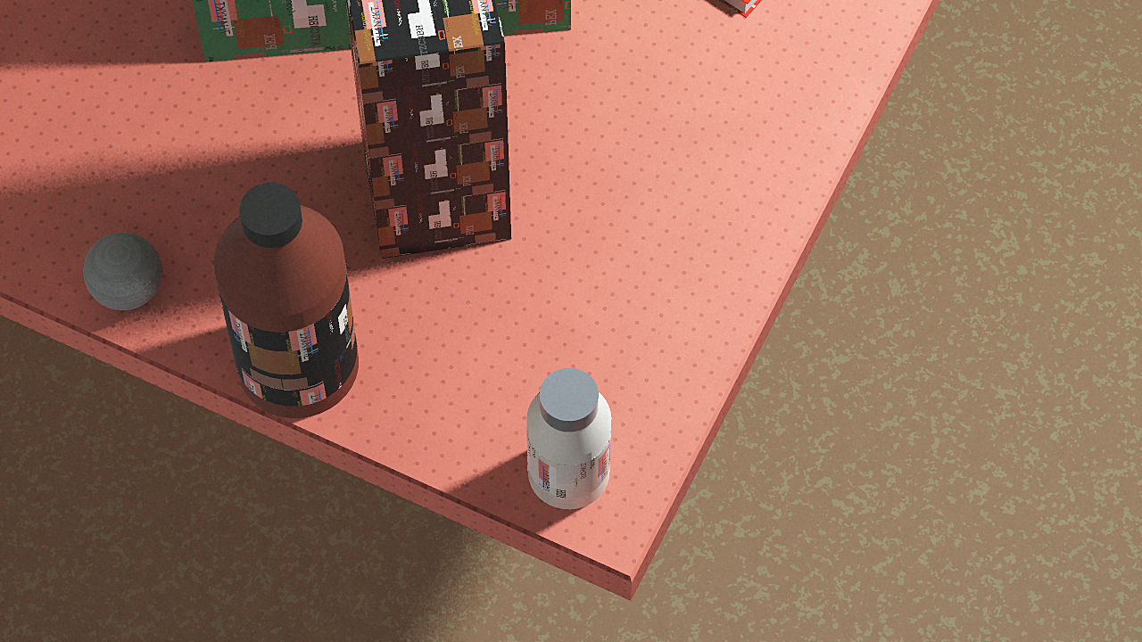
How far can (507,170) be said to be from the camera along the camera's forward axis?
1.540m

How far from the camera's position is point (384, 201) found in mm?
1546

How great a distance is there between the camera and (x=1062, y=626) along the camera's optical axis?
216.3 centimetres

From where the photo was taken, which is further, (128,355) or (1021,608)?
(1021,608)

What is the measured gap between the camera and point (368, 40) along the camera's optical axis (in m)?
1.430

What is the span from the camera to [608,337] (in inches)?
62.20

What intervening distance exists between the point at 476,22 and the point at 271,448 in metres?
0.852

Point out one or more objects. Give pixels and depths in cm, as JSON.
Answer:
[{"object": "bottle", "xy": [286, 304], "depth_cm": 144.9}, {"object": "ball", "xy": [122, 271], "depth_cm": 155.3}]

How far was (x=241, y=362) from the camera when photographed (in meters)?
1.524

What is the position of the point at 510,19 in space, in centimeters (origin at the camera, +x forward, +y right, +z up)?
(165.5, -3.5, 17.3)

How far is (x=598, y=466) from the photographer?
1499 millimetres

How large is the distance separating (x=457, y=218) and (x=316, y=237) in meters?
0.144

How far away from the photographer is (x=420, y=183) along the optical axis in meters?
1.536

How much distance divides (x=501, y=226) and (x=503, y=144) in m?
0.086

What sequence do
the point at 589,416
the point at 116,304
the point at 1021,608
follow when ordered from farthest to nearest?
1. the point at 1021,608
2. the point at 116,304
3. the point at 589,416

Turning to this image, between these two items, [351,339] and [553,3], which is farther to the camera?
[553,3]

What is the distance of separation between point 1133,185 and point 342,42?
901mm

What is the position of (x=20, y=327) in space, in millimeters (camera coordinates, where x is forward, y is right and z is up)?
(2278, -435, -5)
